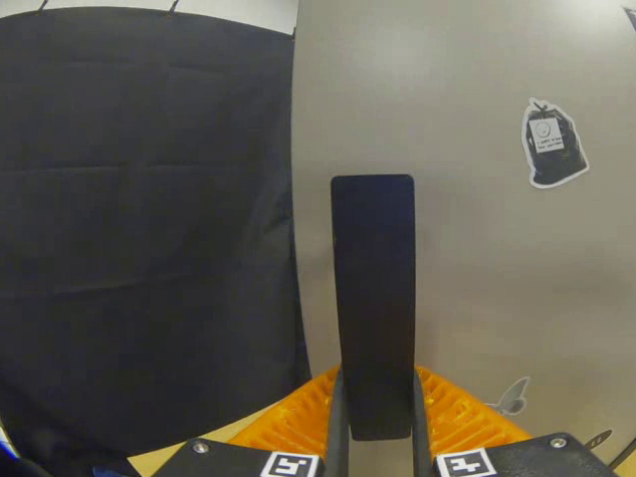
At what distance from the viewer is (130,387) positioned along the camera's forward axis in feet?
1.906

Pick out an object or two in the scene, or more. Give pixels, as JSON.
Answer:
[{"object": "cabinet", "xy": [506, 257]}]

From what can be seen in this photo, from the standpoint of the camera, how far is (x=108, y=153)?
582 mm

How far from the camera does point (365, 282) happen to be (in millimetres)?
119

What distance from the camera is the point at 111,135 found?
1.884 feet

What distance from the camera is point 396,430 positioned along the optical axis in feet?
0.403
